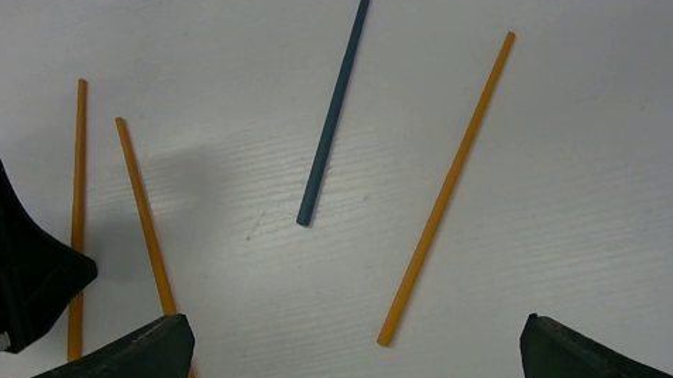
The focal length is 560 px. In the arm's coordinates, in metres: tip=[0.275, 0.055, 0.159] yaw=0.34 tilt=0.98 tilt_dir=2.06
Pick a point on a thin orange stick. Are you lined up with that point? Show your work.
Thin orange stick: pixel (79, 195)
Spot straight below the gripper: (419, 317)
Gap right in the image ≈ -0.218 m
Gap up in the image ≈ 0.079 m
Image right, in the arm's axes = (cos(yaw), sin(yaw)) = (cos(0.34), sin(0.34)) = (0.943, 0.333)
Image up, in the arm's axes = (-sin(yaw), cos(yaw)) = (-0.333, 0.943)
Move = gap right × image right + gap up × image up = -0.218 × (0.943, 0.333) + 0.079 × (-0.333, 0.943) = (-0.232, 0.002) m
Target = tip + move = (0.275, 0.055) + (-0.232, 0.002) = (0.043, 0.057) m
Length of the move = √((-0.232)² + 0.002²) = 0.232 m
Lined up (within 0.02 m)? 0.232 ≥ 0.02, so no
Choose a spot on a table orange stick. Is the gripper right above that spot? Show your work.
Table orange stick: pixel (428, 237)
Spot straight below the gripper: (419, 317)
Gap right in the image ≈ 0.006 m
Gap up in the image ≈ 0.044 m
Image right, in the arm's axes = (cos(yaw), sin(yaw)) = (cos(0.34), sin(0.34)) = (0.943, 0.333)
Image up, in the arm's axes = (-sin(yaw), cos(yaw)) = (-0.333, 0.943)
Move = gap right × image right + gap up × image up = 0.006 × (0.943, 0.333) + 0.044 × (-0.333, 0.943) = (-0.009, 0.043) m
Target = tip + move = (0.275, 0.055) + (-0.009, 0.043) = (0.266, 0.098) m
Length of the move = √((-0.009)² + 0.043²) = 0.044 m
Lined up (within 0.02 m)? 0.044 ≥ 0.02, so no
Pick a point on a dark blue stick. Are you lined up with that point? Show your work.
Dark blue stick: pixel (305, 216)
Spot straight below the gripper: (419, 317)
Gap right in the image ≈ -0.064 m
Gap up in the image ≈ 0.058 m
Image right, in the arm's axes = (cos(yaw), sin(yaw)) = (cos(0.34), sin(0.34)) = (0.943, 0.333)
Image up, in the arm's axes = (-sin(yaw), cos(yaw)) = (-0.333, 0.943)
Move = gap right × image right + gap up × image up = -0.064 × (0.943, 0.333) + 0.058 × (-0.333, 0.943) = (-0.080, 0.033) m
Target = tip + move = (0.275, 0.055) + (-0.080, 0.033) = (0.195, 0.088) m
Length of the move = √((-0.080)² + 0.033²) = 0.087 m
Lined up (within 0.02 m)? 0.087 ≥ 0.02, so no
